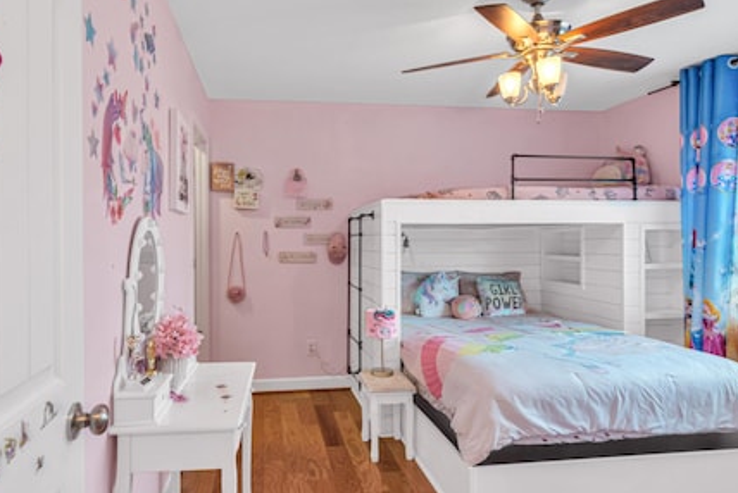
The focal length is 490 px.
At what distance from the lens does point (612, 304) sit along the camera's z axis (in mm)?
3655

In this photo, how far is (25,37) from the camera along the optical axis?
0.69m

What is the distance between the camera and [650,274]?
393 cm

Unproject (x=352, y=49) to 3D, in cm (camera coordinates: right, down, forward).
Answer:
(-11, -120, 292)

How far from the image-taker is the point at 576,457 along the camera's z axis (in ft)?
7.43

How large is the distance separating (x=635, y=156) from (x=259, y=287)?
3246 millimetres

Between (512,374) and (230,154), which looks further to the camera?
(230,154)

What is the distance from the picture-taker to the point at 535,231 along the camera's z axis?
14.7ft

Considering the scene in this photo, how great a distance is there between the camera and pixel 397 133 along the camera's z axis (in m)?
4.23

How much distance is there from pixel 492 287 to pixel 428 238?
0.66 meters

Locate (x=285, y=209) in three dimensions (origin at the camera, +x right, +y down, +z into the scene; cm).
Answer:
(-71, -32, 404)

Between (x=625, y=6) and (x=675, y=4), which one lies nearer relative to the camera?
(x=675, y=4)

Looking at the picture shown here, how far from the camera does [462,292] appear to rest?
4146 mm

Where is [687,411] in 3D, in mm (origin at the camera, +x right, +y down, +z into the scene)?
(1394, 723, 2303)

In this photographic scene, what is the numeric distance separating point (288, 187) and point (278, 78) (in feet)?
3.06

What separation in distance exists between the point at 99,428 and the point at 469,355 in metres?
1.99

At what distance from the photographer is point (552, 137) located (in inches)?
179

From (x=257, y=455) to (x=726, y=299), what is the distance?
3.04 meters

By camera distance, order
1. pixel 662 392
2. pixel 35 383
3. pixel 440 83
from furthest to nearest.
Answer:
pixel 440 83 → pixel 662 392 → pixel 35 383

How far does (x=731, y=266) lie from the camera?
3243 mm

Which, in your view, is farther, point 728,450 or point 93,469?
point 728,450

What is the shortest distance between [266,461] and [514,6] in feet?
9.02

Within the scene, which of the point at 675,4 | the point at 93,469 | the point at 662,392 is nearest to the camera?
the point at 93,469
